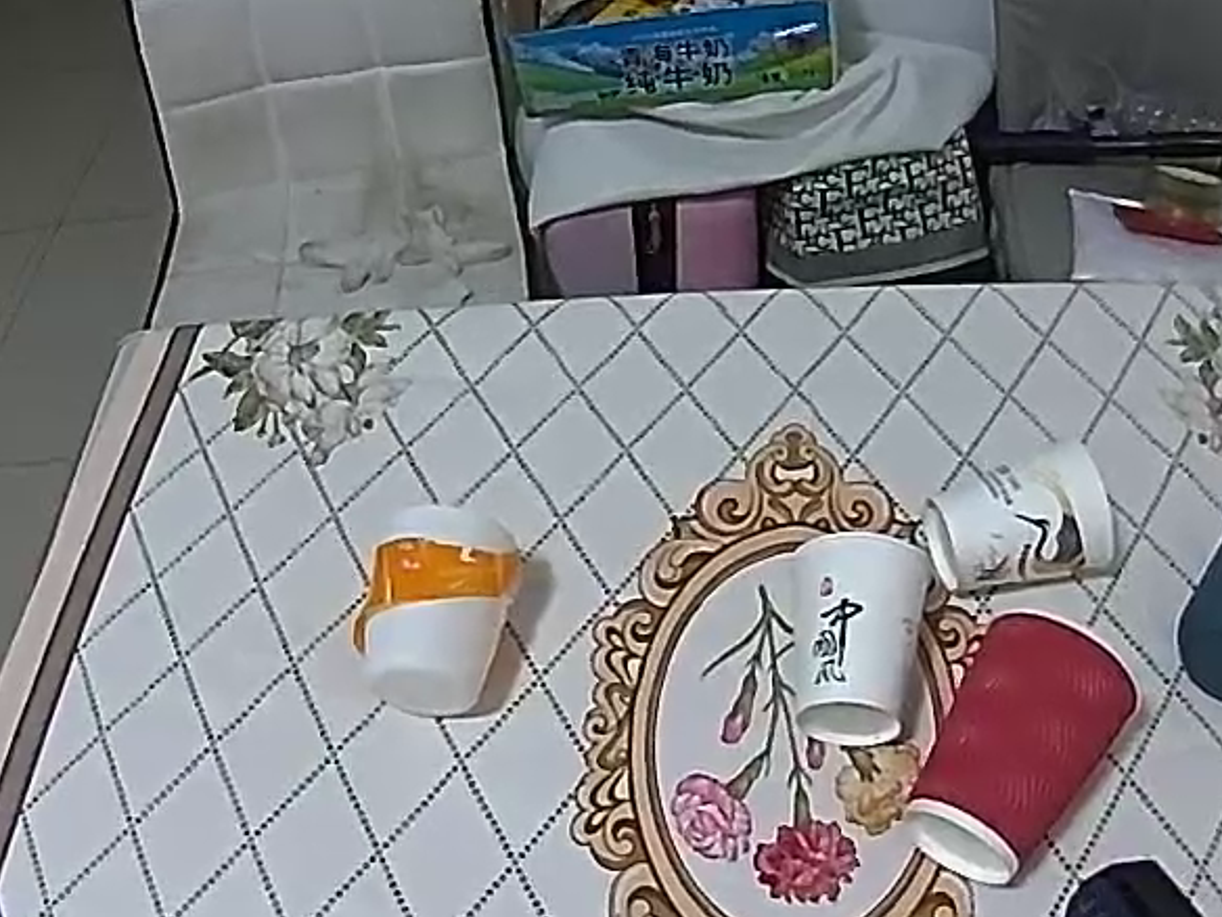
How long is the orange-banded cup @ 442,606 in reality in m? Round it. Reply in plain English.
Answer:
Somewhere around 0.11 metres.
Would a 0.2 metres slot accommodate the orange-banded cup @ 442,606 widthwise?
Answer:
Yep.
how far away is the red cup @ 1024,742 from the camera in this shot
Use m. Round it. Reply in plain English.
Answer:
The depth is 0.56 metres.
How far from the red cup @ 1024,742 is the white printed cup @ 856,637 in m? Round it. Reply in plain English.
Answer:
About 0.10 metres, straight-line.
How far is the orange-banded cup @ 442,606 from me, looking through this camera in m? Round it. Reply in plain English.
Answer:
About 0.66 metres.
